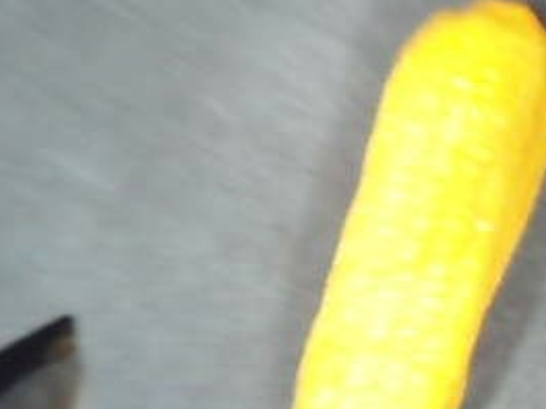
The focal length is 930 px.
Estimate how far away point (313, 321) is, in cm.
24.6
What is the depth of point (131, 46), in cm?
26.0
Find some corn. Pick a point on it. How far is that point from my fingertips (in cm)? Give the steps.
Where the fingertips would meet: pixel (360, 341), depth ~ 13.4 cm
Corn: pixel (472, 122), depth ~ 20.2 cm
Forward = object depth - fingertip depth = 20.2 - 13.4 = 6.8 cm
Right of the fingertips ~ 2.4 cm
Down from the fingertips ~ -3.4 cm
Distance = sqrt(forward**2 + right**2 + down**2) = sqrt(6.8**2 + 2.4**2 + (-3.4)**2) = 8.0 cm
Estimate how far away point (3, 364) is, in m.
0.11
